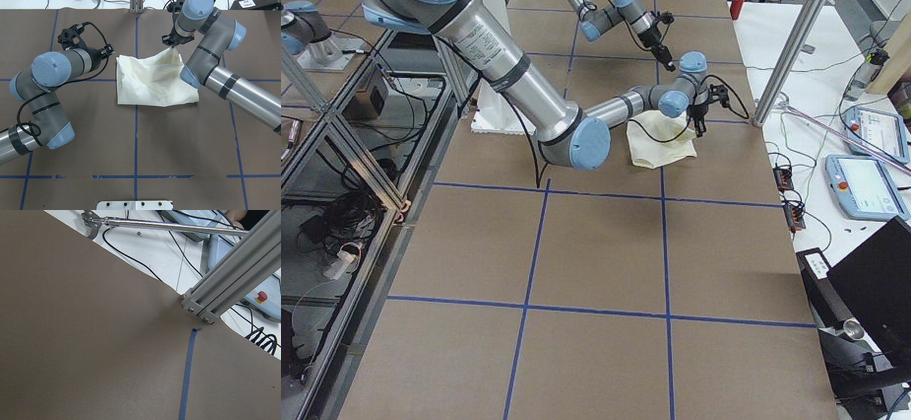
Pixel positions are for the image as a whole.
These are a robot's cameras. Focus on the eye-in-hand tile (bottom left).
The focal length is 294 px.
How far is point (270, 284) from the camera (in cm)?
92.8
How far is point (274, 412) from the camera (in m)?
0.496
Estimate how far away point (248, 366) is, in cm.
52.0
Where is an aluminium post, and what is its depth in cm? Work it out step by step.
Pixel: (245, 258)
Opposite edges: (247, 233), (277, 269)
Span in pixels = √((277 - 247)² + (269 - 233)²) = 47 px
Physical span ≈ 6.5 cm
Depth = focal length × physical span / span in pixels = 294 × 6.5 / 47 = 40.7 cm
